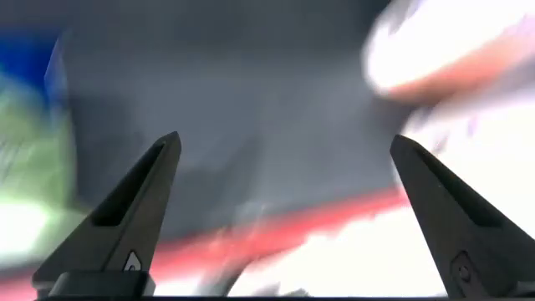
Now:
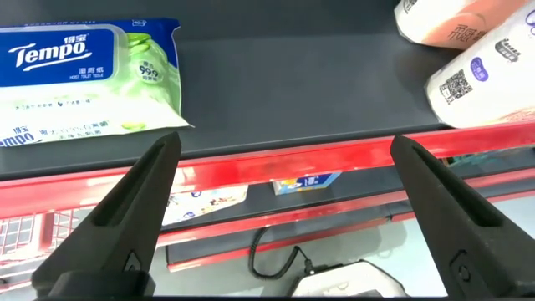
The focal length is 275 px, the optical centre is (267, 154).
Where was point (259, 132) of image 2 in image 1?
[206, 197]
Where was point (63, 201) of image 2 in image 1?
out of view
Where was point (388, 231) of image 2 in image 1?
hidden
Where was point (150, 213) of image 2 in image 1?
on the gripper
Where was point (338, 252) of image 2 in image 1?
hidden
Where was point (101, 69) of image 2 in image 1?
out of view
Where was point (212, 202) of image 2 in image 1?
hidden
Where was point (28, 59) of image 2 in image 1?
out of view
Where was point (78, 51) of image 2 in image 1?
out of view
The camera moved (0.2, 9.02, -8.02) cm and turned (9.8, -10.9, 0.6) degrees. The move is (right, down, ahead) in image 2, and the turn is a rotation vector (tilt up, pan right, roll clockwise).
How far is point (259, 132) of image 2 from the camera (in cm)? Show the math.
In image 1: (206, 197)
Lens distortion: small
With the camera's turn undone = (206, 197) rotated by (-9.8, 10.9, -0.6) degrees = (259, 246)
Parallax in y = 246 - 132 = 114 px
Pixels from centre = 246 - 154 = 92 px
Depth = (focal length · move down - pixels from centre · move ahead) / parallax = (275 · 9.02 - 92 · (-8.02)) / 114 = (2480.5 - (-737.84)) / 114 = 3218.34 / 114 = 28.2 cm
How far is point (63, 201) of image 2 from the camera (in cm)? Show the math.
In image 1: out of view, so can't triangulate
Estimated depth ≈ 26.3 cm
